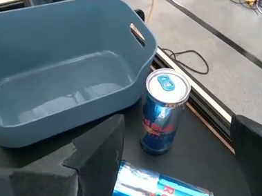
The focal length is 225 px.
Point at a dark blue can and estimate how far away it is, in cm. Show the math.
Position in the image: (163, 110)
Endpoints: (143, 109), (180, 113)
Size in the image = √((180 - 143)² + (113 - 109)²) = 37 px
Physical size ≈ 4.6 cm
Depth = focal length · physical size / size in the image = 225 · 4.6 / 37 = 28.0 cm
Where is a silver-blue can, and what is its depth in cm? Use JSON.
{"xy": [163, 192], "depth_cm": 26.2}
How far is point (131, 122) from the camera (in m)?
0.38
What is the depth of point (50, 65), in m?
0.43
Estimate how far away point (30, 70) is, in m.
0.42
